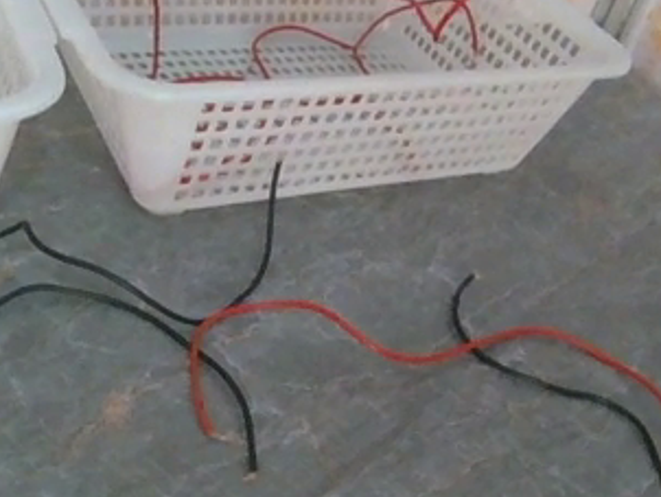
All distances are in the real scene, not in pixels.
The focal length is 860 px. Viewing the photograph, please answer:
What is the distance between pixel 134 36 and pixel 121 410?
1.076ft

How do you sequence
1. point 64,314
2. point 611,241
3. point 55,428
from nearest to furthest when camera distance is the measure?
point 55,428 → point 64,314 → point 611,241

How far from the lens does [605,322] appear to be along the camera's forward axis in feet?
1.653

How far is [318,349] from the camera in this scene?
434 millimetres

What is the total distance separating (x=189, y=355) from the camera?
40.6 cm

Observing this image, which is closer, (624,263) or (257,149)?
(257,149)

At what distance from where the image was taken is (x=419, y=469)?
1.285 feet

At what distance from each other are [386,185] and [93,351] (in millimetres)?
235

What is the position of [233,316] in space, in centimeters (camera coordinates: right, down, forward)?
(-5.0, 3.4, 43.8)

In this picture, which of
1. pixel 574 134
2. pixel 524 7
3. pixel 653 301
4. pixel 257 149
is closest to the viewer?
pixel 257 149

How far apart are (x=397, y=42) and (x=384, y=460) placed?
1.346 feet

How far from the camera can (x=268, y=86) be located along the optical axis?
40.8cm

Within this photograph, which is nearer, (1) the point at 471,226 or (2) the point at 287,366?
(2) the point at 287,366

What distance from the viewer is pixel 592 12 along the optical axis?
34.42 inches

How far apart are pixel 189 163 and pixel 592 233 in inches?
11.02

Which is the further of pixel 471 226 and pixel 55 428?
pixel 471 226

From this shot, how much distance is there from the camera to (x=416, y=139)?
1.676 ft

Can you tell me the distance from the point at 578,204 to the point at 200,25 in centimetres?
30.6

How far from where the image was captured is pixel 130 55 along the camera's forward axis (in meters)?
0.601

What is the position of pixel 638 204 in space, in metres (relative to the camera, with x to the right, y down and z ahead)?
(0.220, -0.031, 0.616)

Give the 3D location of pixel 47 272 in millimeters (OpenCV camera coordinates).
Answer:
(-143, 12, 431)

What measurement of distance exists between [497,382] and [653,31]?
545 millimetres

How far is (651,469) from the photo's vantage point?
1.393 ft
